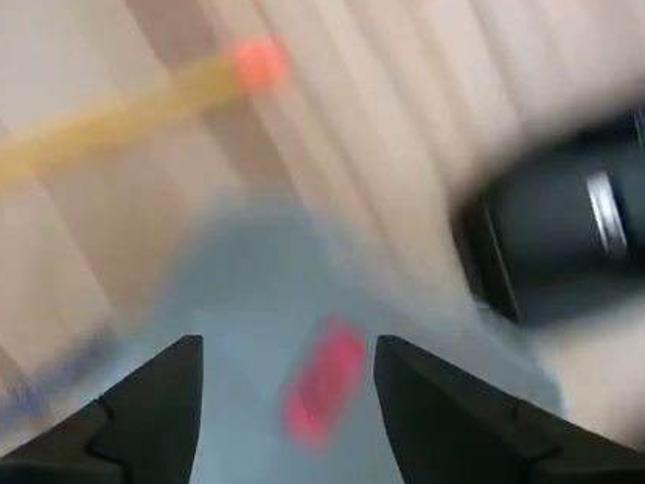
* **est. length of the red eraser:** 0.057 meters
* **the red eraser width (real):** 0.027 meters
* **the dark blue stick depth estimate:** 0.205 meters
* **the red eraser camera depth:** 0.227 meters
